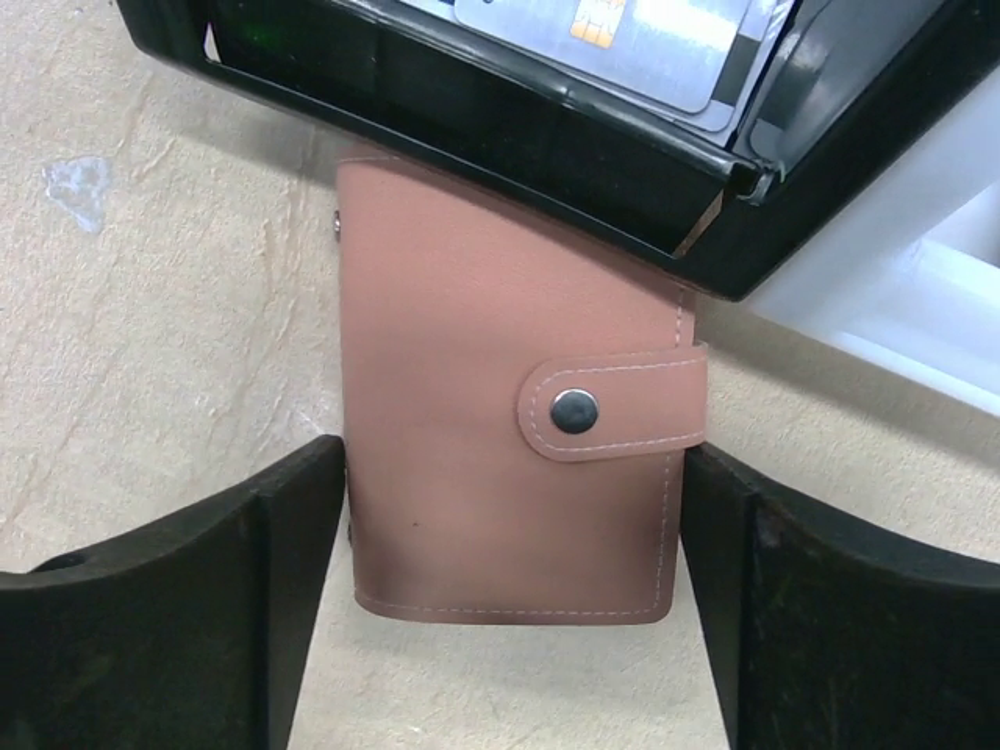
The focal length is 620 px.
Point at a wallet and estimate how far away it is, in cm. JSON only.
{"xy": [525, 371], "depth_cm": 12.7}
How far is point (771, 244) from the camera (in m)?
0.100
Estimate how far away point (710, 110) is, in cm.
12.2
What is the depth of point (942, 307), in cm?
10.2
